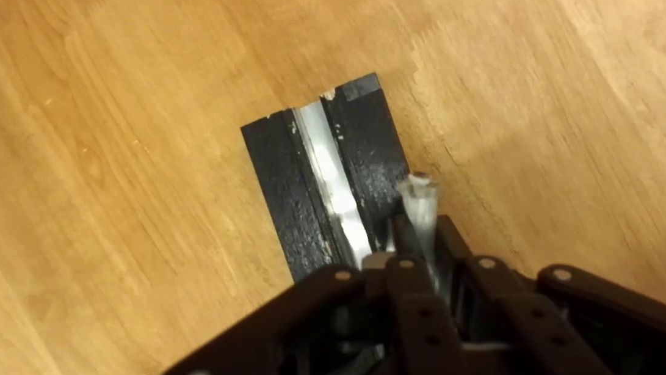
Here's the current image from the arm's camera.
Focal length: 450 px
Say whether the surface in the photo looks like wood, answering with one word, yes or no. Yes
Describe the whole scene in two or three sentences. A dark gripper reaches in from the bottom of the view over a light brown wood-grain surface. Near its fingers lies a flat black block with a shiny silver strip running along its middle and a few chipped spots at its end. Nothing else is clearly visible on the surface.
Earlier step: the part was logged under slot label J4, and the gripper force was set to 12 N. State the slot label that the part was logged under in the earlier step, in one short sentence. The part was logged under slot label J4.
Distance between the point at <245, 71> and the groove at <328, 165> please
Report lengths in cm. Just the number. 9.9
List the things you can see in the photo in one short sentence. A black block with a silvery strip along its middle, a wooden surface, and a dark gripper with a pale, worn tip are in view.
